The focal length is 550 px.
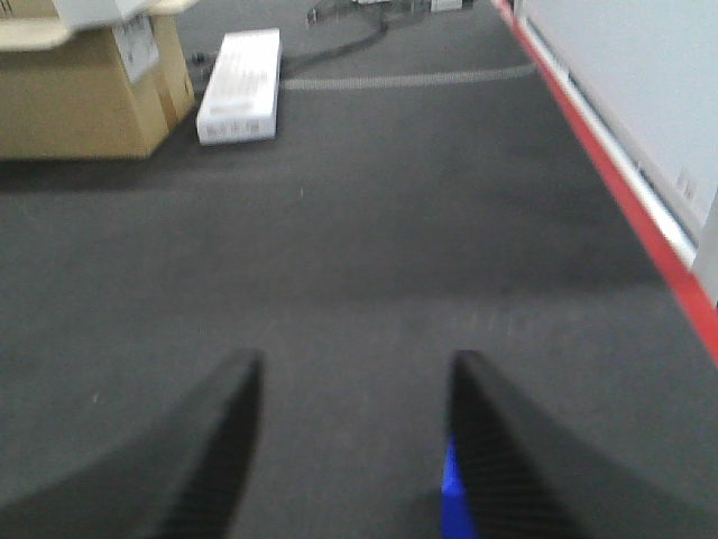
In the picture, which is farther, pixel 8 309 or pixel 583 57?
pixel 583 57

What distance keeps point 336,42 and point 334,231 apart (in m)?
0.92

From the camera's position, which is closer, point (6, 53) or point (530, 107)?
point (6, 53)

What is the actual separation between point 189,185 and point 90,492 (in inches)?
34.87

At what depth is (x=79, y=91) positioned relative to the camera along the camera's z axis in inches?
36.84

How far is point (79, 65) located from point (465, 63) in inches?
31.94

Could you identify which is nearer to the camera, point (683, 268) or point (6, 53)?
point (683, 268)

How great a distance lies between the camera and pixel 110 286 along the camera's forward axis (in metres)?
0.71

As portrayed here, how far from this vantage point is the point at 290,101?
1.19 m

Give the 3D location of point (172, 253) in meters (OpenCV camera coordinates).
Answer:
(-0.258, 0.003, 0.762)

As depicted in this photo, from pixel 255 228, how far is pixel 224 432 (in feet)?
2.35

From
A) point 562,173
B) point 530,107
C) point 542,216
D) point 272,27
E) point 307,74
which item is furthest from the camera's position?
point 272,27

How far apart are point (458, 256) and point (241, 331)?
0.28 meters

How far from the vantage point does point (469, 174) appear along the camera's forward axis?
87.9 cm

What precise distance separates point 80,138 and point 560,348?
2.860ft

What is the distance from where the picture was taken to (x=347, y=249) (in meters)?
0.74

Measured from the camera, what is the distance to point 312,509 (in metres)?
0.46

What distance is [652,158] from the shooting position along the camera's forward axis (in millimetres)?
782

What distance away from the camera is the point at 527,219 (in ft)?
2.51

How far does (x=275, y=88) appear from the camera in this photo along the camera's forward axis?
114.4cm

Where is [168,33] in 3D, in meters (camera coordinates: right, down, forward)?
(-0.366, -0.416, 1.067)

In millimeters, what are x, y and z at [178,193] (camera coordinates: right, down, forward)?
(-291, -92, 892)

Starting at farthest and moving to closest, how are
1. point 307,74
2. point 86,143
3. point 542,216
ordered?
point 307,74 → point 86,143 → point 542,216
